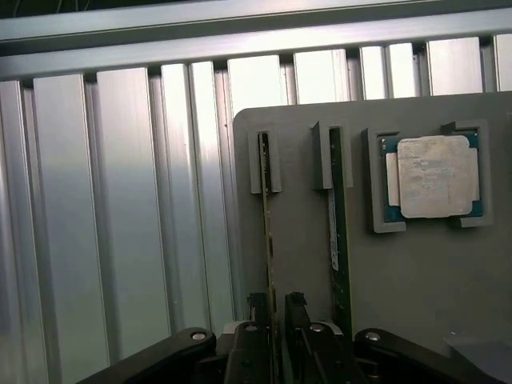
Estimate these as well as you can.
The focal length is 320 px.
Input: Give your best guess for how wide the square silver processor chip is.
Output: 43 mm
